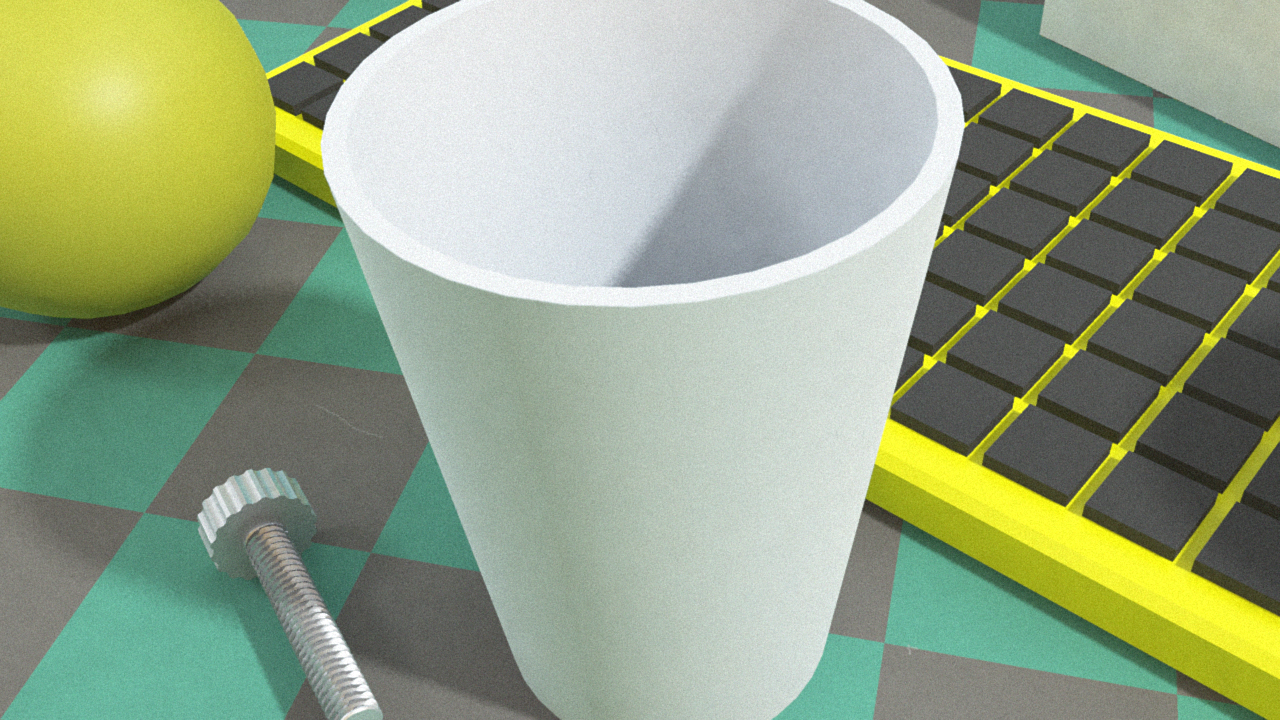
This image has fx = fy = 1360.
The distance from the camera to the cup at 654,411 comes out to 151 mm.
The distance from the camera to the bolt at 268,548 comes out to 233 mm.
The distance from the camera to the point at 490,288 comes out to 142 mm.
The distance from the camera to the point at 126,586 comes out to 245 mm.
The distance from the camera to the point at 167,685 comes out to 228 mm.
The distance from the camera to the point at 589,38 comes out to 199 mm.
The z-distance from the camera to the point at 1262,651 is 206 mm.
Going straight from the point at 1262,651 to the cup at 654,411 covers 115 mm.
